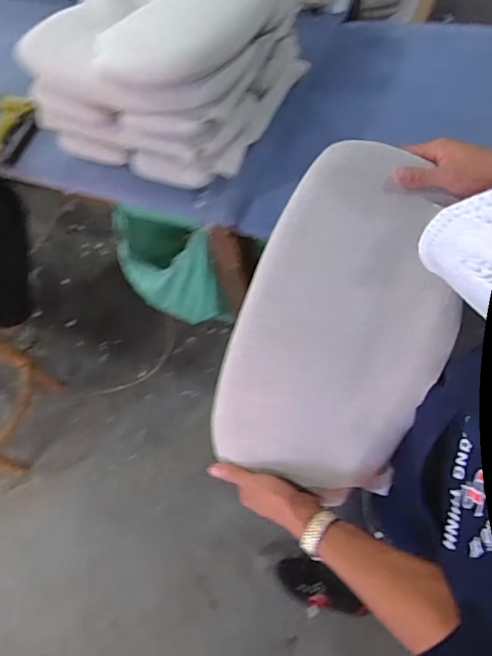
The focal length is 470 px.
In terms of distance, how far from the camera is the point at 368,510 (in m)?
0.72

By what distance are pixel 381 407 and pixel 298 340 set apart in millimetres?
122

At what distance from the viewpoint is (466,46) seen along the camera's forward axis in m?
1.09

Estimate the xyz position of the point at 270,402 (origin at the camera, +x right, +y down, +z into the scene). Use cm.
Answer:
(3.0, 8.9, 55.7)

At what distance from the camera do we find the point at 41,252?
2.04 meters

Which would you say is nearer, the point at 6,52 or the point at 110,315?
the point at 6,52

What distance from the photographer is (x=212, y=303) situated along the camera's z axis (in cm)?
130.4

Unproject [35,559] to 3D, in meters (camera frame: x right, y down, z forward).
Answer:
(-0.667, 0.731, 1.472)

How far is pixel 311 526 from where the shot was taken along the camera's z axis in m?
0.54

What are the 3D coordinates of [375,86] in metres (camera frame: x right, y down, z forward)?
(0.299, -0.556, 1.072)

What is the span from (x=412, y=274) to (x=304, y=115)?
0.66 m

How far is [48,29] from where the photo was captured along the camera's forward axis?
2.913 feet

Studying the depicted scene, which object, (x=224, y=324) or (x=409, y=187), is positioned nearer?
(x=409, y=187)

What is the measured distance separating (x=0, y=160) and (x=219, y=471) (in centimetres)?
94.9

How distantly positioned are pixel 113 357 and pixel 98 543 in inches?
25.01

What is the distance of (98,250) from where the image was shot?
197.6 cm

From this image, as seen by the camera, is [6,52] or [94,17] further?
[6,52]

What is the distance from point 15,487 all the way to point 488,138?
170.2cm

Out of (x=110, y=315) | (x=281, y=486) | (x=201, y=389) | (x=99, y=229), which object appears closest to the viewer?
(x=281, y=486)

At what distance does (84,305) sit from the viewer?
177.1 centimetres

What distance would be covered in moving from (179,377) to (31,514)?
65.5 cm

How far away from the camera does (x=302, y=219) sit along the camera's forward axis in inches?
20.17

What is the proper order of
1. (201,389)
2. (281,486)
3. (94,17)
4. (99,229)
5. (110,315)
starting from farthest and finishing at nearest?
(99,229), (110,315), (201,389), (94,17), (281,486)
